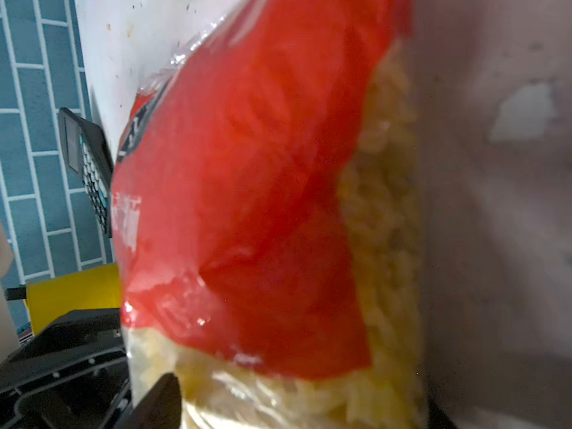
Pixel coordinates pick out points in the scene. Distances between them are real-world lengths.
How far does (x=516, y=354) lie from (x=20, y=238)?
2.140 ft

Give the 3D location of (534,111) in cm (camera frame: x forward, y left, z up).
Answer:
(6.1, -4.6, 1.8)

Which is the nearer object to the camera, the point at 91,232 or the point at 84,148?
the point at 84,148

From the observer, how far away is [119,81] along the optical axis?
0.31 m

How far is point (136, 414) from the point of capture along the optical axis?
2.86 inches

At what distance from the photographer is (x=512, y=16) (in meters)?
0.06

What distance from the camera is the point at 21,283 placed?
0.52m

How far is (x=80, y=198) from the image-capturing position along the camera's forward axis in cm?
55.3

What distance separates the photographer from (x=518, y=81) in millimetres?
62

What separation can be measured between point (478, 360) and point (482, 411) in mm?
12

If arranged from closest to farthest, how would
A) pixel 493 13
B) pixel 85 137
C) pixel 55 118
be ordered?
pixel 493 13 < pixel 85 137 < pixel 55 118

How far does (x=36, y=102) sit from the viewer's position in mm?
490

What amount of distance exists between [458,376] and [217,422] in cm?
6.1

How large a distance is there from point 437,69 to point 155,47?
0.20m

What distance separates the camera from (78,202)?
55.3 centimetres

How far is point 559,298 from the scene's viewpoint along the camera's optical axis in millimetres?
63

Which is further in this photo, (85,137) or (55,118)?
(55,118)

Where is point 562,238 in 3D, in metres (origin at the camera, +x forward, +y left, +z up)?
(0.061, -0.051, -0.004)

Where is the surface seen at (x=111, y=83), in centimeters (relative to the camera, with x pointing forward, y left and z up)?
(34.0, 19.0, 13.4)

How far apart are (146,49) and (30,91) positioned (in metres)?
0.39

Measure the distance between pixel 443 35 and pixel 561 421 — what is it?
7.7 cm

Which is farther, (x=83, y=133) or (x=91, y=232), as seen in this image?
(x=91, y=232)

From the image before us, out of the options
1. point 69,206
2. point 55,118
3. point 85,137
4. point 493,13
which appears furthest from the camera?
point 69,206
